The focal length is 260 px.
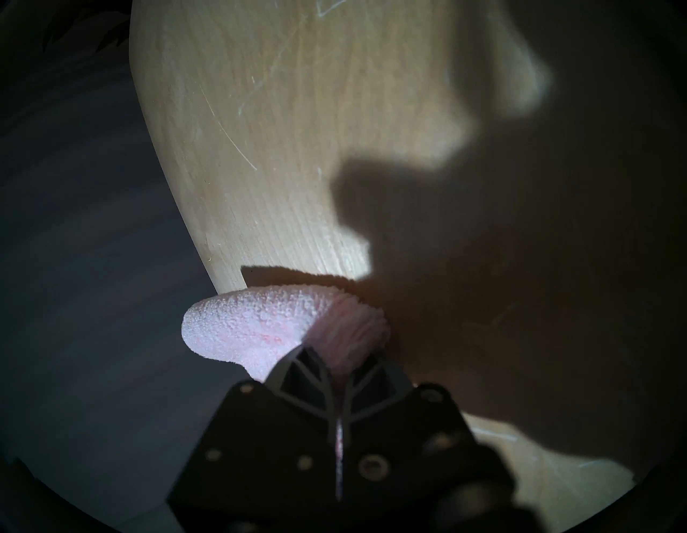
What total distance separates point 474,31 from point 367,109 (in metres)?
0.030

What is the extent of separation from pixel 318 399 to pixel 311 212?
0.219 ft

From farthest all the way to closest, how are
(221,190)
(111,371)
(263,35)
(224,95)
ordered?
(111,371), (221,190), (224,95), (263,35)

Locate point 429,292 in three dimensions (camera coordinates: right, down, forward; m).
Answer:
(0.026, 0.008, 0.073)

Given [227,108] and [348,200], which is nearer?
[348,200]

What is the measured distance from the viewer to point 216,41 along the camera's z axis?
9.9 cm

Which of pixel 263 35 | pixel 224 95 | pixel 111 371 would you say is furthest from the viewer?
pixel 111 371

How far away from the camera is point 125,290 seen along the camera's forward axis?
2.339 ft

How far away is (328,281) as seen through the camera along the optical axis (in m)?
0.111

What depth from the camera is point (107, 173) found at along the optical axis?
66.5 cm

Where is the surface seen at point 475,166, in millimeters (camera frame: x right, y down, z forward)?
(27, -20, 49)

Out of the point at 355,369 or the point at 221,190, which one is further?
the point at 221,190

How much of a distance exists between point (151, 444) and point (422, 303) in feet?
3.665

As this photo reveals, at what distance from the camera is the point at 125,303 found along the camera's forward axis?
71.4 cm

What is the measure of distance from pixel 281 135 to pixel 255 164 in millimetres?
29

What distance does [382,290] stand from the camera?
0.089 meters

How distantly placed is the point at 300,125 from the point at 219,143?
0.266ft

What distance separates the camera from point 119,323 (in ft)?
2.301

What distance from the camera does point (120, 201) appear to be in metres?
0.694

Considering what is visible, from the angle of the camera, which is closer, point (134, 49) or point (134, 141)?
point (134, 49)

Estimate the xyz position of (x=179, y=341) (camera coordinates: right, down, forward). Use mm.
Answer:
(-527, 253, 812)

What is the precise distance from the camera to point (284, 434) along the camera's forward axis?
60 mm

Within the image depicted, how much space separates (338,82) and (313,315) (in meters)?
0.085
